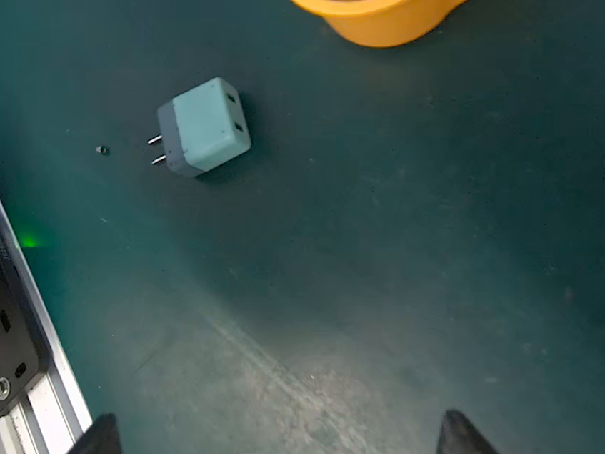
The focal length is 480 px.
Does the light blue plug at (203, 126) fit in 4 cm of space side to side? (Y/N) N
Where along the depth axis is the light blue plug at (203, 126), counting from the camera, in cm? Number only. 27
